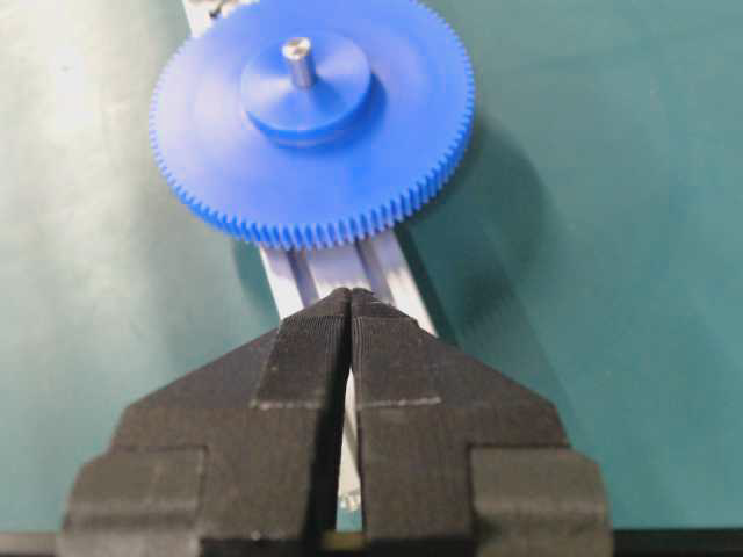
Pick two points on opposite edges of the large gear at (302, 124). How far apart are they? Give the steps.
Physical size ≈ 14.5 cm
Edge pixels: (150, 124), (471, 124)
Size in the image = 471 − 150 = 321 px
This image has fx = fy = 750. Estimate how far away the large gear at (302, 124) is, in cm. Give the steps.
Depth = focal length × physical size ÷ size in the image = 750 × 14.5 ÷ 321 = 33.9 cm
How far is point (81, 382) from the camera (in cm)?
34.4
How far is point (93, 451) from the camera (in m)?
0.33
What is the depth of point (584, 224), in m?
0.35
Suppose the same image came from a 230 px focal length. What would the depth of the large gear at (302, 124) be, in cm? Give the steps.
Depth = focal length × physical size ÷ size in the image = 230 × 14.5 ÷ 321 = 10.4 cm
